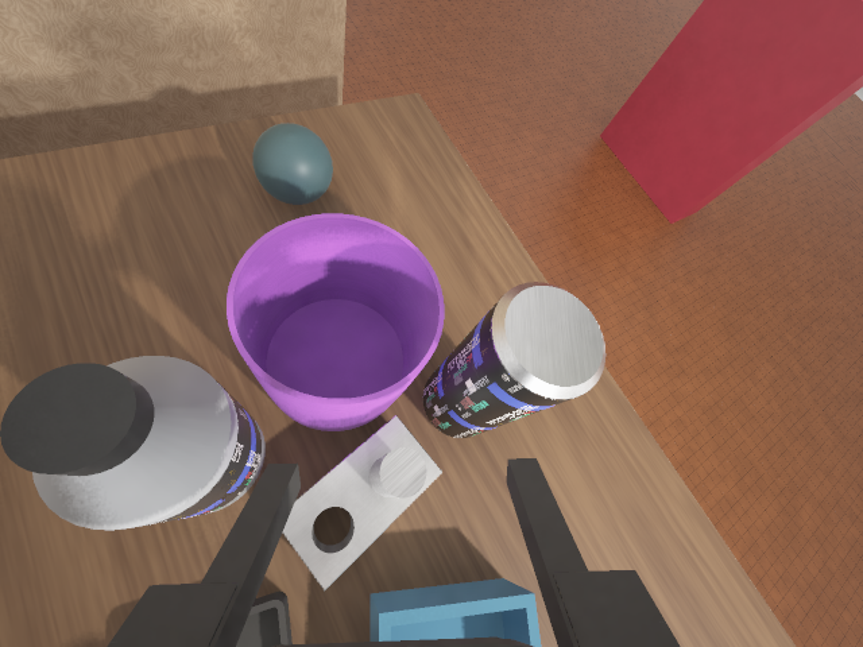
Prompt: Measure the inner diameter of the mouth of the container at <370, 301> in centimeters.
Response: 9.5 cm

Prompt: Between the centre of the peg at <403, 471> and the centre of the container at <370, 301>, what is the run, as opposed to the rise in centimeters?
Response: 8.3 cm

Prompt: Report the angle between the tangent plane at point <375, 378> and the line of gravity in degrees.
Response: 90 deg

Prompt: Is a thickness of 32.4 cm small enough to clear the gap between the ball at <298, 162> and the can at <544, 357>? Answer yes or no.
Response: no

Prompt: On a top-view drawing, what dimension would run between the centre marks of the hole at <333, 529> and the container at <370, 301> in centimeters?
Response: 10.2 cm

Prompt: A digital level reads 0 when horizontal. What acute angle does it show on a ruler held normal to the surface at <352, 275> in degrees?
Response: 2 deg

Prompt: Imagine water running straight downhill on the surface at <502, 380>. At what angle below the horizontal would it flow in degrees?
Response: 90 deg

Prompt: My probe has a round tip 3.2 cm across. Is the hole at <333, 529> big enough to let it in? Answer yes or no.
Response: no

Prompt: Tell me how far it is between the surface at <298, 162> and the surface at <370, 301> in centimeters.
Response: 10.7 cm

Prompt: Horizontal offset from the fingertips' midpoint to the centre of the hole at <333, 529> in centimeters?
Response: 3.2 cm

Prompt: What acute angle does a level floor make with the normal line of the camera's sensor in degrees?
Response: 63 deg

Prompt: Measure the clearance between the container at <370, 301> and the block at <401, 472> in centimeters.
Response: 0.7 cm

